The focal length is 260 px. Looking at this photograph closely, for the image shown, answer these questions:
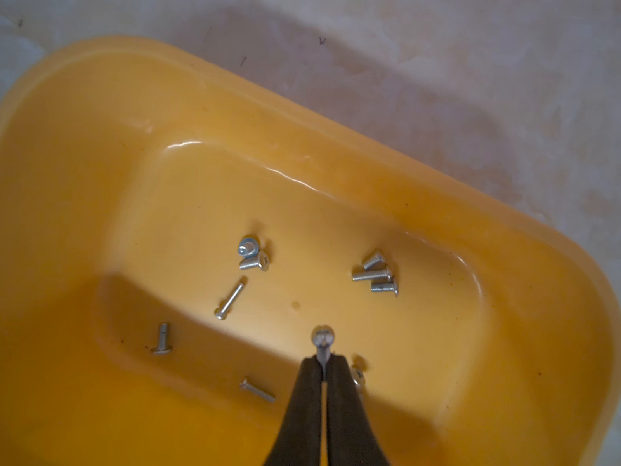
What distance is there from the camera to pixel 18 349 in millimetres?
123

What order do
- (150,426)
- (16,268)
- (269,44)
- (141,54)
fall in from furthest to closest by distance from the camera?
(269,44) → (150,426) → (16,268) → (141,54)

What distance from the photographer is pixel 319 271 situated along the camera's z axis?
158 millimetres

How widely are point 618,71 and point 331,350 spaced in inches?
9.46

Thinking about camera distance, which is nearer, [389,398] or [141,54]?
[141,54]

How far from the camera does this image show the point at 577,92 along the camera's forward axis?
15.4cm

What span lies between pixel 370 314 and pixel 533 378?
0.08m

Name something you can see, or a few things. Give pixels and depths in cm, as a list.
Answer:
- storage box (67, 120): 10.8 cm

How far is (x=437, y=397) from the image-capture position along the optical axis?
0.16 meters

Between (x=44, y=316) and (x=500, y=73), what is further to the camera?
(x=500, y=73)

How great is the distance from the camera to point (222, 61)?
15.8cm

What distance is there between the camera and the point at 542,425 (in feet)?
0.36

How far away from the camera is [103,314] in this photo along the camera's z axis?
160 millimetres

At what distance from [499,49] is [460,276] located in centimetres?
13.2

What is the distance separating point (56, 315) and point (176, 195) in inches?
3.18

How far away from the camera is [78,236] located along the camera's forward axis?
138mm

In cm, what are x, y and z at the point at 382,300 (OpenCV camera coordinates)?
(4.4, 3.8, 15.8)

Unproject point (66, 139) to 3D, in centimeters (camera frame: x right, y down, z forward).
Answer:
(-10.1, -3.6, 11.2)
